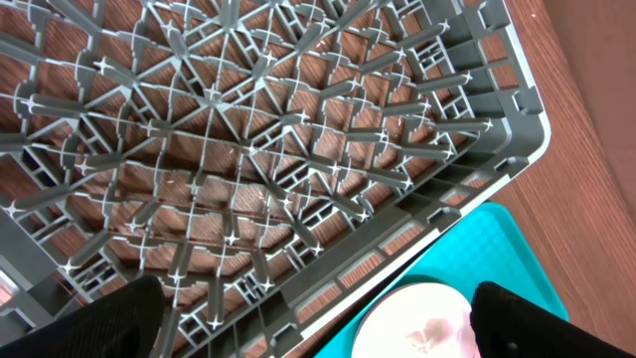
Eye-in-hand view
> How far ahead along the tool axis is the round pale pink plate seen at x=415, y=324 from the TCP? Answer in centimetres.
About 22.1 cm, forward only.
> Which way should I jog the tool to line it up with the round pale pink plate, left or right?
The answer is right.
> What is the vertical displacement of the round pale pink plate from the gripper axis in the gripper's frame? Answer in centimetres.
Go 28.0 cm down.
